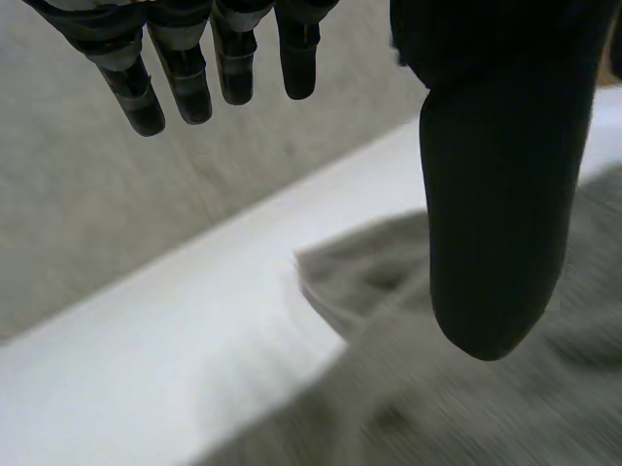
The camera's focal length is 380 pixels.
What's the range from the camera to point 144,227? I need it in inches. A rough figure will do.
28 inches from the camera.
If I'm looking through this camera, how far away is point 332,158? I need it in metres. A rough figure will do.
About 0.88 metres.
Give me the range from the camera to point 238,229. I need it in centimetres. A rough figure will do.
I'd say 71 centimetres.
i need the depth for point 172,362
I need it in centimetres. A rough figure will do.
It's roughly 40 centimetres from the lens.
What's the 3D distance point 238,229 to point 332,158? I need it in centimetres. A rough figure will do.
It's about 30 centimetres.
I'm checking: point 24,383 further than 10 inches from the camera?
yes
